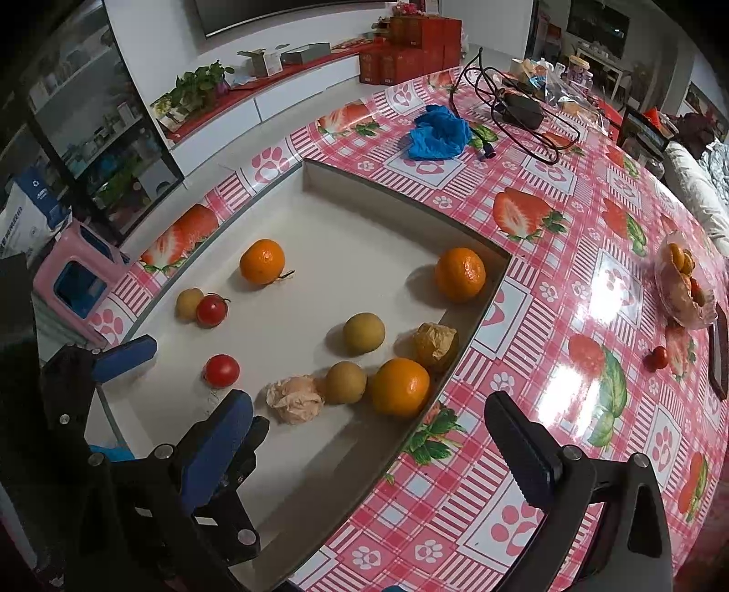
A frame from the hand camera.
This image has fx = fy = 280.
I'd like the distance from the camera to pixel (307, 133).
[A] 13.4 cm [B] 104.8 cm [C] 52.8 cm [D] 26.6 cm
D
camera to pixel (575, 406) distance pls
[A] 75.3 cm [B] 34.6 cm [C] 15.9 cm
C
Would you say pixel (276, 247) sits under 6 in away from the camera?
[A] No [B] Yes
A
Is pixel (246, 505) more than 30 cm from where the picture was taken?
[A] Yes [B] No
B
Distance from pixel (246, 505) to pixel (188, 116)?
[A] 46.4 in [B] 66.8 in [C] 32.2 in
B
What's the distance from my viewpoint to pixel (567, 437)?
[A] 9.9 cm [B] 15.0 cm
B
